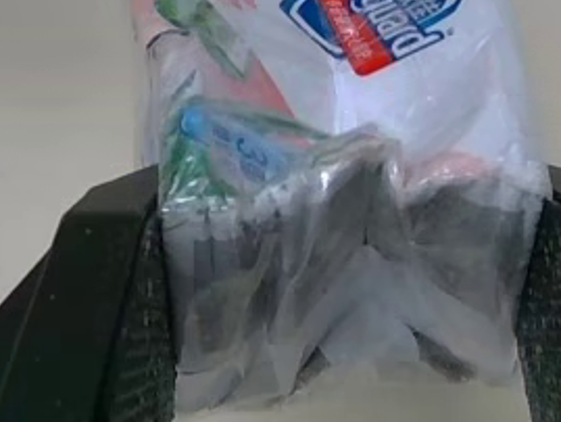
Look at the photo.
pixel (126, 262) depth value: 7.1 cm.
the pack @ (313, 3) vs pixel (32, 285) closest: Pixel (32, 285).
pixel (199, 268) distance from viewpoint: 8.3 cm.
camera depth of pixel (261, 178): 8.3 cm.
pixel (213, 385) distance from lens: 9.5 cm.
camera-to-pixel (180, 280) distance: 8.4 cm.
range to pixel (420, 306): 9.3 cm.
